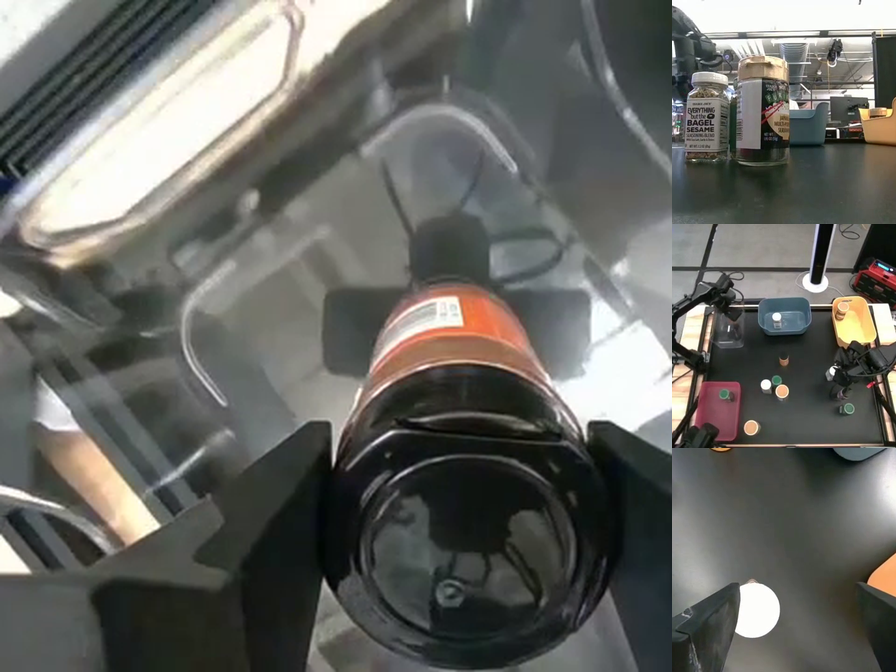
Operator: What is the distance between the camera and the dark-lidded jar at <458, 439>?
Robot: 8cm
Operator: Can you tell how far point <385, 548> is from the camera?
Robot: 8cm
Operator: What's the depth to point <492, 49>?
Robot: 21cm
Operator: How much larger is the depth of point <87, 308> than that of point <202, 506>?
Robot: 15cm
